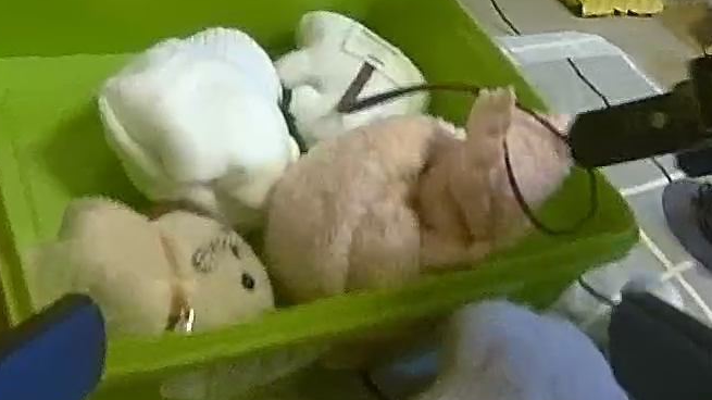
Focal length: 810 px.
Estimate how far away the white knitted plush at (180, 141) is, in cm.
31.5
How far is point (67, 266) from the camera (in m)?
0.23
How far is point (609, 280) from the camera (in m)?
0.40
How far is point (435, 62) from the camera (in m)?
0.43
